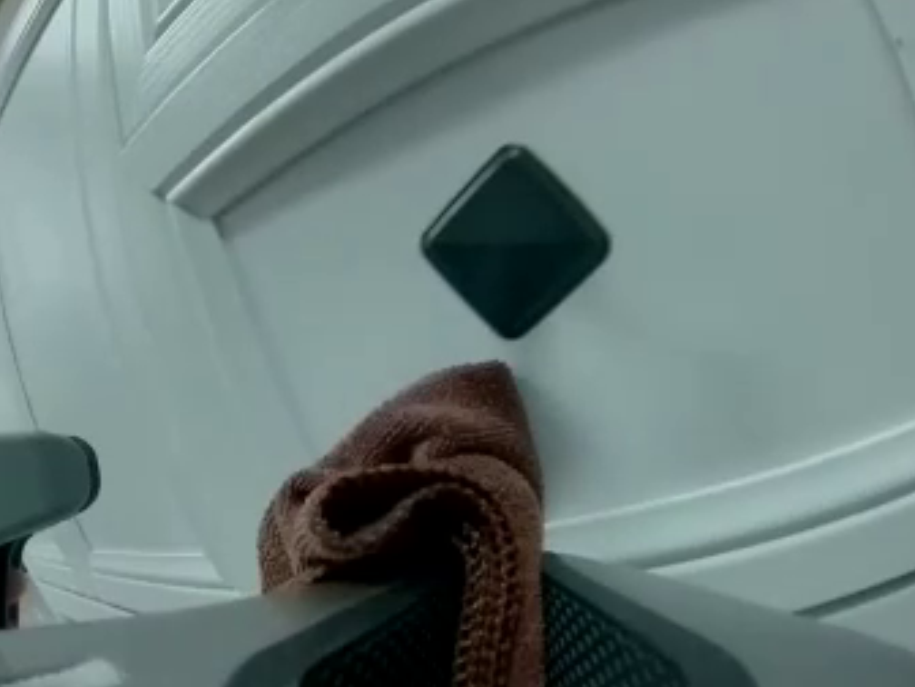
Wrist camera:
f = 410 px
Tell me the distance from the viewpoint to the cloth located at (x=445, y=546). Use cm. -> 9.5
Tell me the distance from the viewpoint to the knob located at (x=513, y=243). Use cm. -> 7.9
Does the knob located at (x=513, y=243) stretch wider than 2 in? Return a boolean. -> false
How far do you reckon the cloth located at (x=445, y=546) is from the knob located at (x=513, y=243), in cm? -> 7.3
